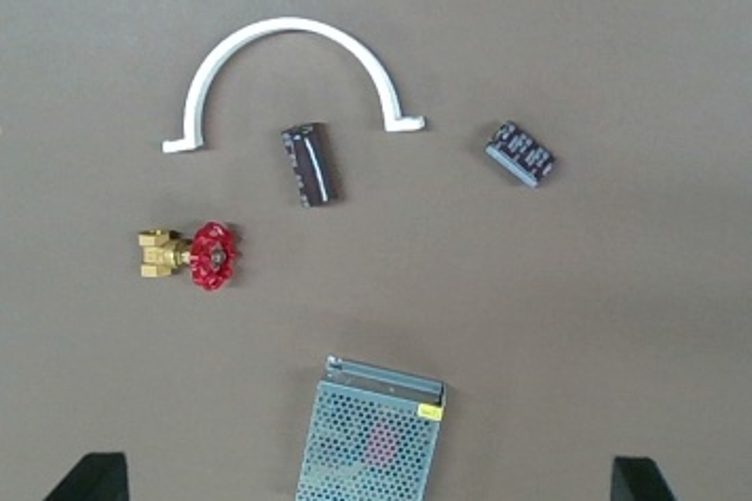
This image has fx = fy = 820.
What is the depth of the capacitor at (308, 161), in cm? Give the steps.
True size ≈ 6.1 cm
Edge pixels: (302, 126), (317, 205)
Apparent size = √((317 − 302)² + (205 − 126)²) = 80 px
Distance = focal length × true size ÷ apparent size = 820 × 6.1 ÷ 80 = 62.5 cm
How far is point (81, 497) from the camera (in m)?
0.132
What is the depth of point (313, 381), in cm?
67.4
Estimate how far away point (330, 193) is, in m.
0.627
